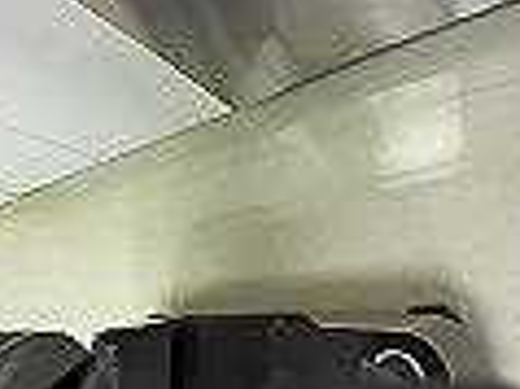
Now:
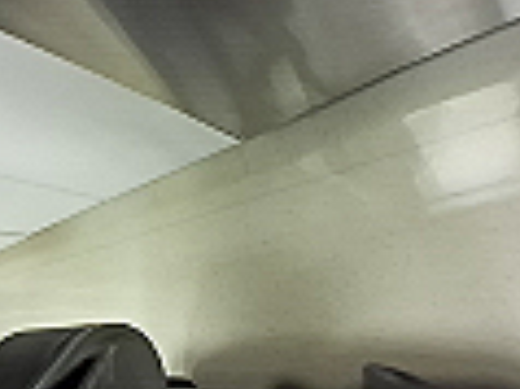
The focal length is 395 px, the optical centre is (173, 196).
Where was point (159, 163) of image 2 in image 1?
[158, 126]
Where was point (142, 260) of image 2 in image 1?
[132, 217]
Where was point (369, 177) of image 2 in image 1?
[338, 145]
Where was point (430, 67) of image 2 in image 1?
[393, 56]
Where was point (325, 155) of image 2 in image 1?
[303, 126]
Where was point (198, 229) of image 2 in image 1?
[188, 189]
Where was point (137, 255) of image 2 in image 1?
[128, 213]
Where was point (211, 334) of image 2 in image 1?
[196, 279]
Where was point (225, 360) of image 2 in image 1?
[207, 300]
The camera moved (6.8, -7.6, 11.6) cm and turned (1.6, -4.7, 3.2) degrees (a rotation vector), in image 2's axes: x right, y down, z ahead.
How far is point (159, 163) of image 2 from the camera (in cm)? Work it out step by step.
In image 1: (158, 126)
Lens distortion: small
With the camera's turn undone = (158, 126) rotated by (-1.6, 4.7, -3.2) degrees = (187, 137)
Disparity in x = 187 − 159 = 28 px
Pixels from centre = 187 − 173 = 14 px
Depth = (focal length × move right − pixels from centre × move ahead) / disparity = (395 × 6.8 − 14 × 11.6) / 28 = (2686 − 162.4) / 28 = 2523.6 / 28 = 90.1 cm
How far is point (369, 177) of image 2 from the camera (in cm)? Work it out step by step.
In image 1: (338, 145)
Lens distortion: small
With the camera's turn undone = (338, 145) rotated by (-1.6, 4.7, -3.2) degrees = (374, 144)
Disparity in y = 144 − 177 = -33 px
Pixels from centre = 144 − 196 = -52 px
Depth = (focal length × move down − pixels from centre × move ahead) / disparity = (395 × (-7.6) − (-52) × 11.6) / (-33) = (-3002 − (-603.2)) / (-33) = -2398.8 / (-33) = 72.7 cm
